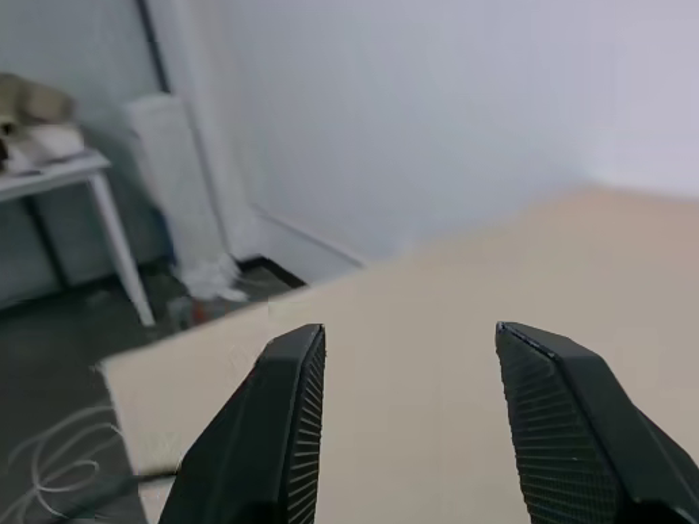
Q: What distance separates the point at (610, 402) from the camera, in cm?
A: 6.7 centimetres
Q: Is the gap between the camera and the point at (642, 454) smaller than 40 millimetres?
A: no
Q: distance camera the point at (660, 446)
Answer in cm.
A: 6.2 centimetres
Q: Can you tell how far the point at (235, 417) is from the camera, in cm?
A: 6.7 centimetres
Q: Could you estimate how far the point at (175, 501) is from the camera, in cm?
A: 5.9 centimetres
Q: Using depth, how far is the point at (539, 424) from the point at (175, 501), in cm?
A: 5.2 centimetres
